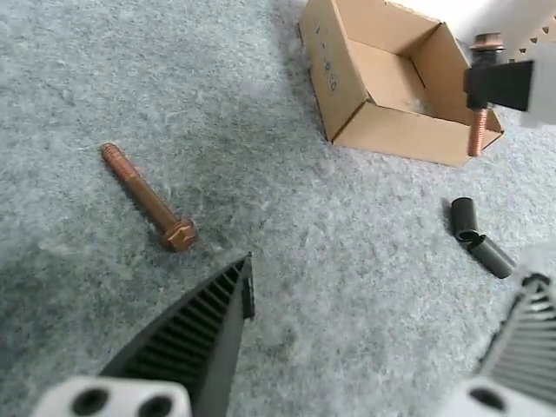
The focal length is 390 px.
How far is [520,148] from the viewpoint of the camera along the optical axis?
452 millimetres

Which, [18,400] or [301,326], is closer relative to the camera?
[18,400]

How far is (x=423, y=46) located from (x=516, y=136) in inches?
6.13

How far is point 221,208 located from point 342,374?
0.117 meters

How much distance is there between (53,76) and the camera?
0.776 feet

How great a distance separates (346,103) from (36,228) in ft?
0.710

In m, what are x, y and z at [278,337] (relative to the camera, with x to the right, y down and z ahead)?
(0.000, 0.070, 0.212)

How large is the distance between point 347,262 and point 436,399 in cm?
9.5

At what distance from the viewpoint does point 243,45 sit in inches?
13.01

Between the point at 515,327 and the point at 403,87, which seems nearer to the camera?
the point at 515,327

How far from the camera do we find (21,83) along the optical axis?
0.225 meters

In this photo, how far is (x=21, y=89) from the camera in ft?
0.731

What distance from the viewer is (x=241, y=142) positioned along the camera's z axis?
273 millimetres

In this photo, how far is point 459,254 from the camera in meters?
0.311

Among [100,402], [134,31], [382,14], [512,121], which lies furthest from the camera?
[512,121]

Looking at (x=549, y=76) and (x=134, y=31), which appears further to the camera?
(x=134, y=31)

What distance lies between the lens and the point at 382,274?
26.6 cm

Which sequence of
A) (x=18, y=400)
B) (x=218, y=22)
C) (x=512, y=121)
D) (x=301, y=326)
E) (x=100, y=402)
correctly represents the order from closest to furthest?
1. (x=100, y=402)
2. (x=18, y=400)
3. (x=301, y=326)
4. (x=218, y=22)
5. (x=512, y=121)

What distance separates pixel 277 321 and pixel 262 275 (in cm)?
2.7

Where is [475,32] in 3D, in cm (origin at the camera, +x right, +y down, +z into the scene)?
(26.2, -23.2, 52.4)

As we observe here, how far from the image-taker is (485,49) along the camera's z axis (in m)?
0.228

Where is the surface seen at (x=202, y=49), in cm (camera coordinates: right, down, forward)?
(-5.9, -12.2, 30.6)

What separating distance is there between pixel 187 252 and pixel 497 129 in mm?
283
